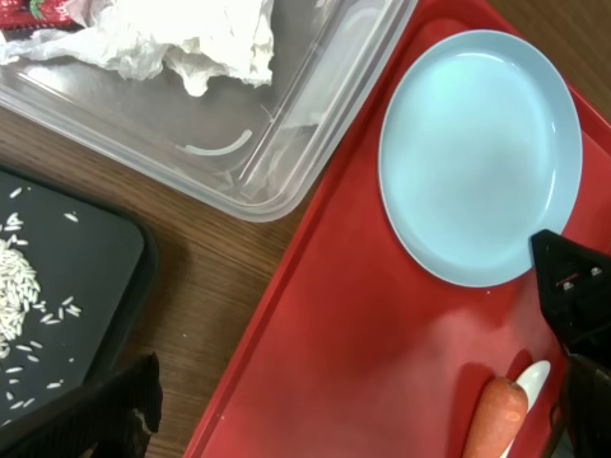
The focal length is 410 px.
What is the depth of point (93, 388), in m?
0.07
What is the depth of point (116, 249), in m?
0.23
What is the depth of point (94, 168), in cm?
22.3
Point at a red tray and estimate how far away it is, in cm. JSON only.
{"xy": [376, 347], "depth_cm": 30.6}
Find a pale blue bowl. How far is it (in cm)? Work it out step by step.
Location: (483, 152)
Opposite edges: (481, 31), (481, 285)
Size in pixels = 285 - 31 = 254 px
Physical size ≈ 18.8 cm
Distance = focal length × physical size / size in pixels = 410 × 18.8 / 254 = 30.3 cm
